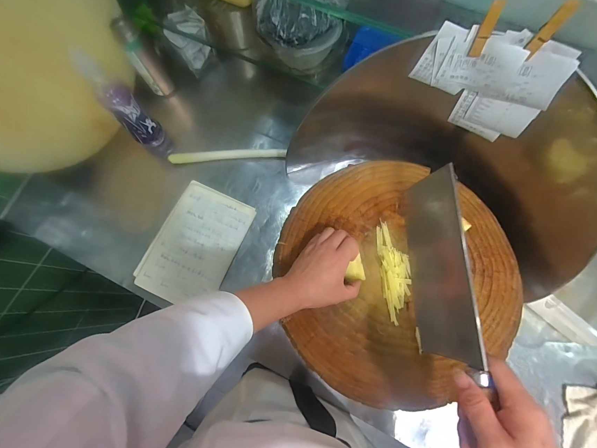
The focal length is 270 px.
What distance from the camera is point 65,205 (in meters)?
0.68

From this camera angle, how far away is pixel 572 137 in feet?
1.13

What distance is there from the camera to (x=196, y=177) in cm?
65.1

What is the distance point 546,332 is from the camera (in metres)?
0.53

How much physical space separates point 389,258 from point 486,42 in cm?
31.6

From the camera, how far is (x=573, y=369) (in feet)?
1.67

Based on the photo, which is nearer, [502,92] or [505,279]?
[502,92]

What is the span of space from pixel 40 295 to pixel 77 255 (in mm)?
306

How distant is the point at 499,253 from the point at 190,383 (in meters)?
0.50

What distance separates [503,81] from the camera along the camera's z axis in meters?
0.35

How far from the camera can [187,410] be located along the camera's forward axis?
11.24 inches

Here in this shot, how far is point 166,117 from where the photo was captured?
72.7cm

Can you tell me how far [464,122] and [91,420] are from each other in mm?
572

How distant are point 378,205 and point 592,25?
528 mm

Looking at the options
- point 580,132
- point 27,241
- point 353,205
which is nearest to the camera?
point 580,132

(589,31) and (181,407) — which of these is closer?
(181,407)

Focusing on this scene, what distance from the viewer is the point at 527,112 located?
0.36m

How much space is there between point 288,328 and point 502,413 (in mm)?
279

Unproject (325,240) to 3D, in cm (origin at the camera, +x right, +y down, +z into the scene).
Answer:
(4.3, 2.7, 42.7)

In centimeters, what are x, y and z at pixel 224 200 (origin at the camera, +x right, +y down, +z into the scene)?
(-16.6, -5.3, 61.5)

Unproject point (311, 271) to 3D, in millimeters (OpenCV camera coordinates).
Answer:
(19, 71, 399)

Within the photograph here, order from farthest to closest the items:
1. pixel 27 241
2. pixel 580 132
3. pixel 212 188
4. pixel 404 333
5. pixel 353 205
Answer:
pixel 27 241 → pixel 212 188 → pixel 353 205 → pixel 404 333 → pixel 580 132

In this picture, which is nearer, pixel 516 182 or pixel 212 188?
pixel 516 182
